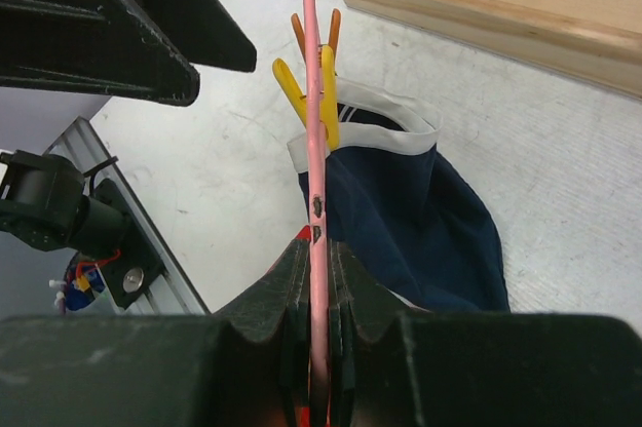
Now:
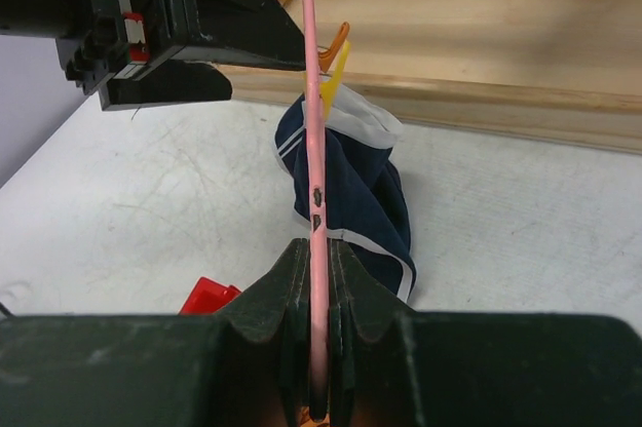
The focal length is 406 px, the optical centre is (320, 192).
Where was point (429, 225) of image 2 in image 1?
[570, 217]
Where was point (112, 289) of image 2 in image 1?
[221, 199]
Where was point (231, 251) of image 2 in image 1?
hidden
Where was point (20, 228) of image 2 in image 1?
[147, 117]
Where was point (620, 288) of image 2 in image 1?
out of view
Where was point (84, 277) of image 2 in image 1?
[198, 180]
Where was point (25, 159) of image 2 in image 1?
hidden
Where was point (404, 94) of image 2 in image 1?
[583, 47]
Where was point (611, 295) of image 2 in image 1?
out of view
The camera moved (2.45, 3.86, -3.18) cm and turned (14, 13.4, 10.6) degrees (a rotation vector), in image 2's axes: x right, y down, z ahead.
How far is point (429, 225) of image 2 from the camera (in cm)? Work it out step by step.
Match in image 1: (570, 217)
Lens distortion: small
Without the rotation = (570, 217) rotated by (-14, -13.4, -10.6) degrees = (468, 276)
Shift in y = 276 - 225 = 51 px
Pixels from centre = 276 - 192 = 84 px
Depth = (focal length · move down - pixels from centre · move ahead) / shift = (406 · 3.86 - 84 · (-3.18)) / 51 = (1567.16 - (-267.12)) / 51 = 1834.28 / 51 = 36.0 cm
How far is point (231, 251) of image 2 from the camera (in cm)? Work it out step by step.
Match in image 1: hidden, so can't triangulate
Depth ≈ 41.8 cm
